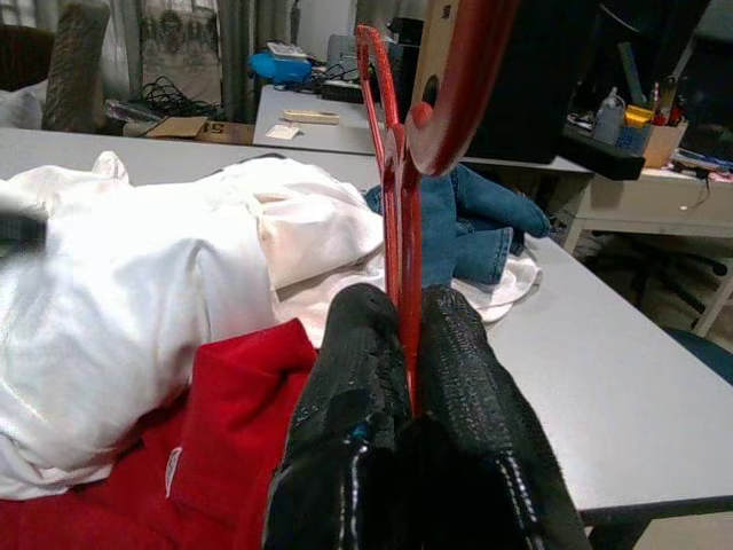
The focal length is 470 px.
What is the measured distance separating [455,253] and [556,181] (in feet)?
2.586

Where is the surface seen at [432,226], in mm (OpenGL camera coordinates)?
(67, 42, -441)

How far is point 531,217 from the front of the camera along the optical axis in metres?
0.545

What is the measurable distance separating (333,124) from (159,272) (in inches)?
39.04

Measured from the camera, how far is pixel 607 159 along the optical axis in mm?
1003

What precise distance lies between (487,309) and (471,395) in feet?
1.206

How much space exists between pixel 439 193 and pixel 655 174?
88.3 centimetres

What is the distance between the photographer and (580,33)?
0.901m

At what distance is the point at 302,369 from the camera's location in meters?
0.217

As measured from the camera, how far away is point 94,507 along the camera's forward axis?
205mm

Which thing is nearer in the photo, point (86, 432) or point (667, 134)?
point (86, 432)

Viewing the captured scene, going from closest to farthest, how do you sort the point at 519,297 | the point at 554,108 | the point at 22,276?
the point at 22,276, the point at 519,297, the point at 554,108

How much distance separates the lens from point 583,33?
902 mm

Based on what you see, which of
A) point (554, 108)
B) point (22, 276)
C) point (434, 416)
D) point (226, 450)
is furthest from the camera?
point (554, 108)

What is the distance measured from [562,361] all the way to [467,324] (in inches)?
13.57

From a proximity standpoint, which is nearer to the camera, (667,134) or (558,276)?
(558,276)

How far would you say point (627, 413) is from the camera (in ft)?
1.101

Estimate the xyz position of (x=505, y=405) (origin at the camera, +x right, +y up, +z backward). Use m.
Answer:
(0.019, -0.018, -0.061)

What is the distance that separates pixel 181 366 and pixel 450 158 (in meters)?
0.192

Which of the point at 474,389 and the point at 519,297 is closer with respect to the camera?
the point at 474,389

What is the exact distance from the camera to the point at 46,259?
0.238m

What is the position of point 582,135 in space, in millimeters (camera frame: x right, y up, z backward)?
(528, 322, -1107)

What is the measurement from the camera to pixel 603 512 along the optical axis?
0.262m
